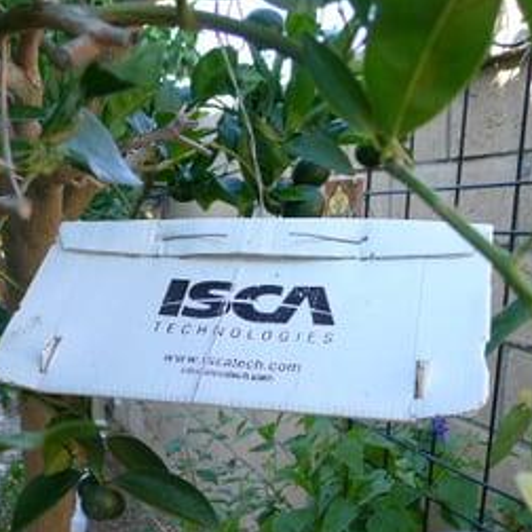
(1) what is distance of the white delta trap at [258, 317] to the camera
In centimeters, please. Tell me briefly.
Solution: Measured from the camera, the white delta trap at [258, 317] is 75.5 cm away.
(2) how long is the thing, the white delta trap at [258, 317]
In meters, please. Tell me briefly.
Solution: The maximum extent of the white delta trap at [258, 317] is roughly 0.239 m.
